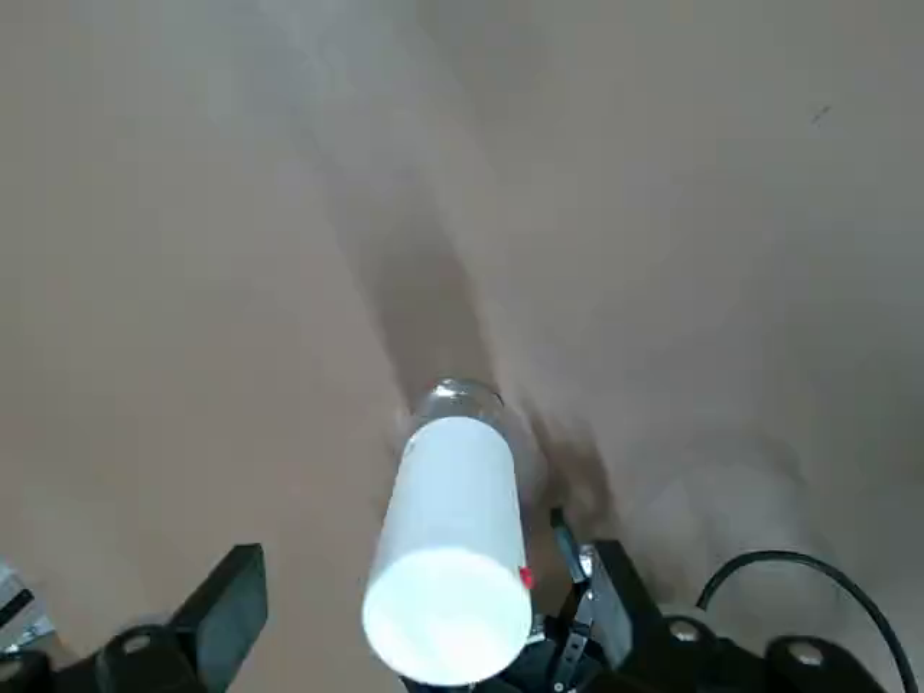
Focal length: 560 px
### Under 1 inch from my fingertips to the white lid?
No

